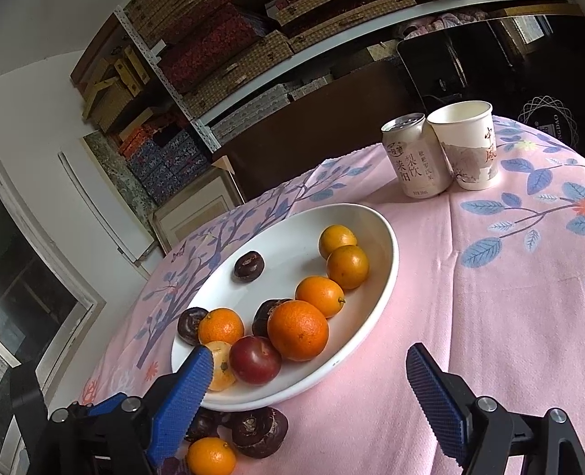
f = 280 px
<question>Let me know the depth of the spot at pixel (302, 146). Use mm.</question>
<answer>1137 mm</answer>
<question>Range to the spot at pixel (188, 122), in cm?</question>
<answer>128 cm</answer>
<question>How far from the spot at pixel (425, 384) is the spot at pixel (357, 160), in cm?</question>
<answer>46 cm</answer>
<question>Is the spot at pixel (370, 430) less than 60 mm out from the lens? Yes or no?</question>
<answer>no</answer>
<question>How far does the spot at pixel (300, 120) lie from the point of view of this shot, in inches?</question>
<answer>43 in</answer>
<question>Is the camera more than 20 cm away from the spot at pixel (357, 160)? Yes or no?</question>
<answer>yes</answer>
